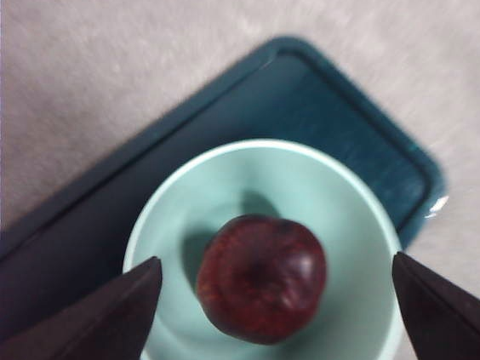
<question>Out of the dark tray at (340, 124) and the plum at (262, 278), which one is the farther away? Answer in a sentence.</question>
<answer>Given the dark tray at (340, 124) and the plum at (262, 278), the farther one from the lens is the dark tray.</answer>
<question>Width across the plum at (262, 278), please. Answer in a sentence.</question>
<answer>The estimated width of the plum at (262, 278) is 62 mm.</answer>
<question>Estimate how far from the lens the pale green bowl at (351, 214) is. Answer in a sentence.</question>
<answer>The camera is separated from the pale green bowl at (351, 214) by 208 mm.</answer>
